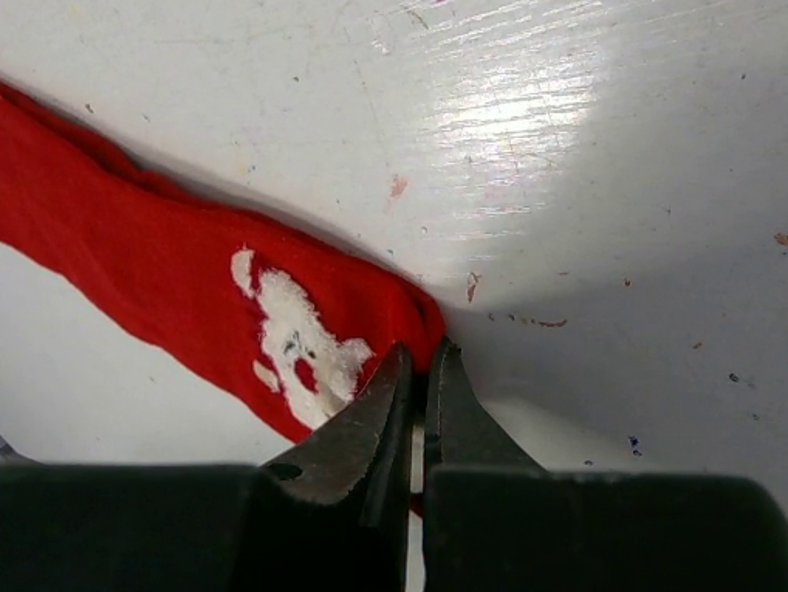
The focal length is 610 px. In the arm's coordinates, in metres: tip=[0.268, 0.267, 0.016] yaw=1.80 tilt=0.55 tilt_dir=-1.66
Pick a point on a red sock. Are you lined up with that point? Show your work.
Red sock: at (282, 318)
Spot straight below the gripper: (437, 345)
Error right in the image ≈ -0.044 m
Error up in the image ≈ -0.004 m
Image right, in the arm's axes = (cos(yaw), sin(yaw)) = (cos(1.80), sin(1.80)) = (-0.227, 0.974)
Image up, in the arm's axes = (-sin(yaw), cos(yaw)) = (-0.974, -0.227)
Move = error right · image right + error up · image up = -0.044 · (-0.227, 0.974) + (-0.004) · (-0.974, -0.227) = (0.014, -0.042) m
Goal = tip + move = (0.268, 0.267) + (0.014, -0.042) = (0.282, 0.225) m
Distance to move = √(0.014² + (-0.042)²) = 0.044 m
Lined up (within 0.02 m)? 0.044 ≥ 0.02, so no
